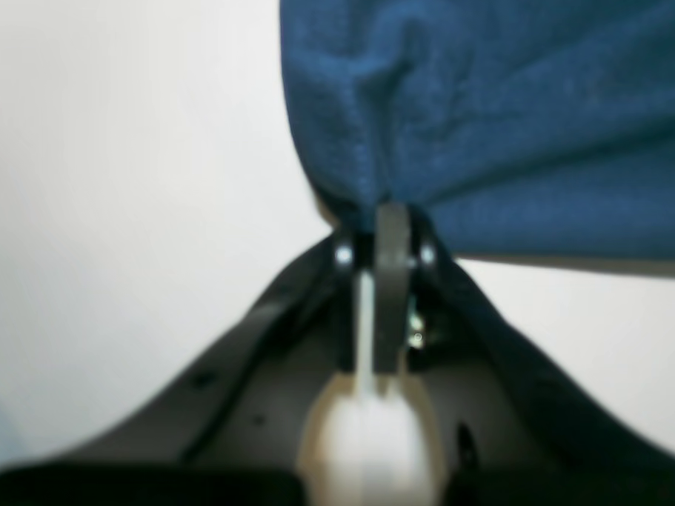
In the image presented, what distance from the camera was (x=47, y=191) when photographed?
0.130 meters

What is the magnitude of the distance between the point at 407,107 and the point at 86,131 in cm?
9.5

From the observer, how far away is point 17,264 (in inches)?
5.25

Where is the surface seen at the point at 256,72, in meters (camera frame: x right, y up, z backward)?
(-0.023, 0.052, -0.118)

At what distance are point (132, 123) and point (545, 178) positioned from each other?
0.123 metres

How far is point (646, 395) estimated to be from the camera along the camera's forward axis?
11.4cm

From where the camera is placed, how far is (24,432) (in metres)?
0.135

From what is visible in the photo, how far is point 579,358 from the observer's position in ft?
0.388

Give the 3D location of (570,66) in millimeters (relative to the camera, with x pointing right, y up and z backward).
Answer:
(68, 55, -112)

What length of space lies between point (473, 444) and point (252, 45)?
0.382 ft

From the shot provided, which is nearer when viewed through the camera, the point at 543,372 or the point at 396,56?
the point at 543,372

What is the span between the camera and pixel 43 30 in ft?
0.417

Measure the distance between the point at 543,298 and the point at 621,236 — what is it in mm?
28

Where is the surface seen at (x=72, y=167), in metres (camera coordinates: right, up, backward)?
(-0.079, 0.026, -0.128)

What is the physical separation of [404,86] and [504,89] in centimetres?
3.0

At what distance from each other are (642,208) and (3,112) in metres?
0.193

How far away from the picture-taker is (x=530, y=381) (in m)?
0.060

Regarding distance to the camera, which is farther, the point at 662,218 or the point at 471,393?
the point at 662,218

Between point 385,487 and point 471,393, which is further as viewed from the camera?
point 385,487

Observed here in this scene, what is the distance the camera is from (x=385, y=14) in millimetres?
114

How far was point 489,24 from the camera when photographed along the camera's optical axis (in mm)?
113
